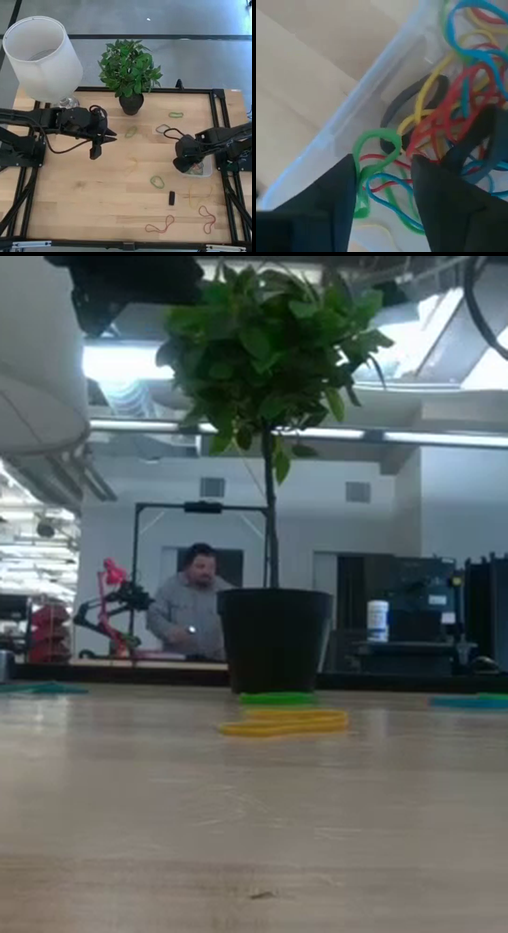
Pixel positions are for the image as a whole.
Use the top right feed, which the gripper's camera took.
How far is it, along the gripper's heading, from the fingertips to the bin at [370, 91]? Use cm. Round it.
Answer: 7
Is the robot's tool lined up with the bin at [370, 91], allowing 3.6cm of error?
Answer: Yes.
